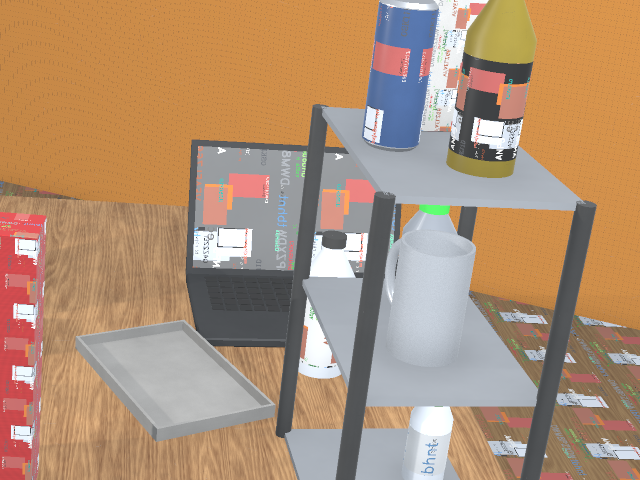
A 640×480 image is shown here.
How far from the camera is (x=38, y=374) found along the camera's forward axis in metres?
1.13

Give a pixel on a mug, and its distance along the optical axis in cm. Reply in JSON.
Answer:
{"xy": [428, 296], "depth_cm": 105.7}

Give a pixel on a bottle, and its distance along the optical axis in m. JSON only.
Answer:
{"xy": [427, 443], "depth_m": 1.216}

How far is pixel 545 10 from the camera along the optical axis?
320.2 centimetres

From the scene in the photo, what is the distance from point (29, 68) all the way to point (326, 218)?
7.678 feet

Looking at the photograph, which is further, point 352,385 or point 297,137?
point 297,137

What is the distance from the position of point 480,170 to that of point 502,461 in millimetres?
1717

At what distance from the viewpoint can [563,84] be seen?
324.7 centimetres

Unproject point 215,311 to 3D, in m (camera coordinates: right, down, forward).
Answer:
(-0.140, 0.096, 1.572)

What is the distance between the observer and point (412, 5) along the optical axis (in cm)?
101.2

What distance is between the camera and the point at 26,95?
3.83 metres

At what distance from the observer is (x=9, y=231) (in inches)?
41.20

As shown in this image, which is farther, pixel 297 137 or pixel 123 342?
pixel 297 137

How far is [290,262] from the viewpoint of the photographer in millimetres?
1710

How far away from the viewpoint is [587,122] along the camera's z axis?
3.26 meters

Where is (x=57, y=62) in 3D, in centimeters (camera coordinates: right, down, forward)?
(-83.8, -56.7, 375.0)

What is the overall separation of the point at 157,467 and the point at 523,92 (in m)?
0.55

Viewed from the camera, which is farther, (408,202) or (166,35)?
(166,35)

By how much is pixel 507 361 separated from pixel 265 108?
2.53m
